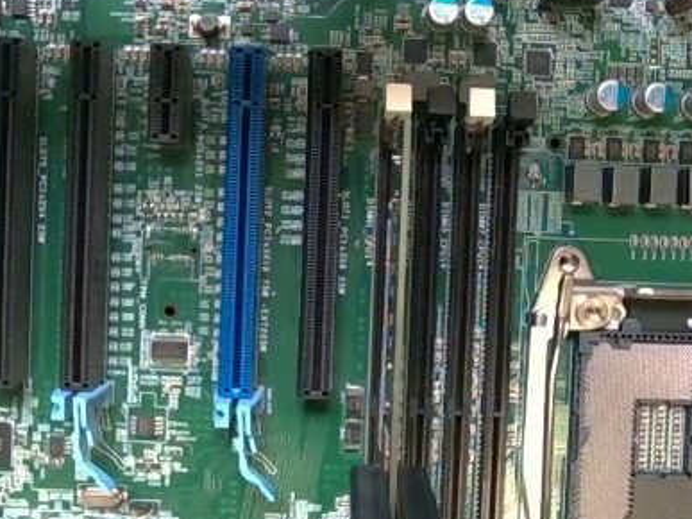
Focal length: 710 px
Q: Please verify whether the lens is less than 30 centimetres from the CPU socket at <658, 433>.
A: Yes
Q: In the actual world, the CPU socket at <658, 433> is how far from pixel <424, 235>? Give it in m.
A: It's about 0.085 metres.
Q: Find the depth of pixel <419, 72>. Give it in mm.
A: Approximately 188 millimetres.
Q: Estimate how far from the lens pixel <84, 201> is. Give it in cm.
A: It's roughly 18.4 centimetres from the lens.
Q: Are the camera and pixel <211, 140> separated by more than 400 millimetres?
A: No
